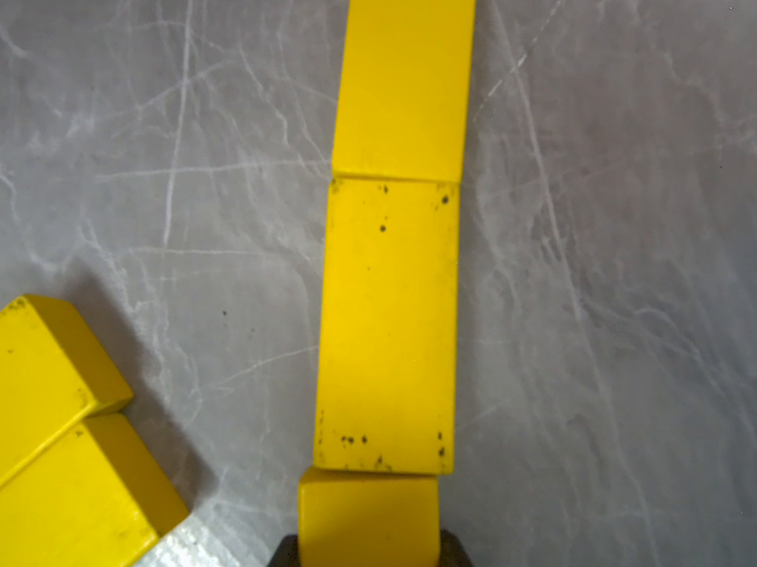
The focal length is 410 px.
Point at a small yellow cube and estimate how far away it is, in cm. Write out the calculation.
Location: (370, 537)
Opposite edges: (300, 557), (439, 555)
Size in the image = √((439 − 300)² + (557 − 555)²) = 139 px
True size ≈ 3.0 cm
Distance from the camera = focal length × true size ÷ size in the image = 410 × 3.0 ÷ 139 = 8.8 cm
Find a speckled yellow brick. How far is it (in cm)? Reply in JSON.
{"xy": [388, 323], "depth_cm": 9.1}
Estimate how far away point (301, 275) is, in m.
0.107
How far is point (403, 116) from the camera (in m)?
0.097
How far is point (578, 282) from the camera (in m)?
0.106
